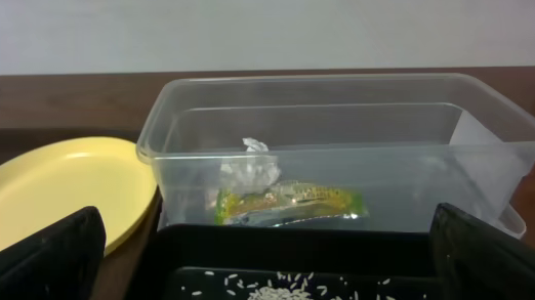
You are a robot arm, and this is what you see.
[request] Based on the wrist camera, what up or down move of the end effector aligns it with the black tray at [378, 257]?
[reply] Down by 13.3 centimetres
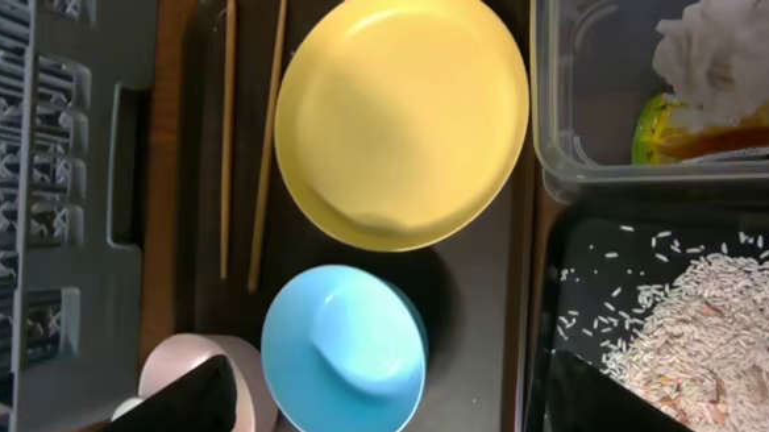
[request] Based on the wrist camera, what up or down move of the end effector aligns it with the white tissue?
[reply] Up by 6.7 centimetres
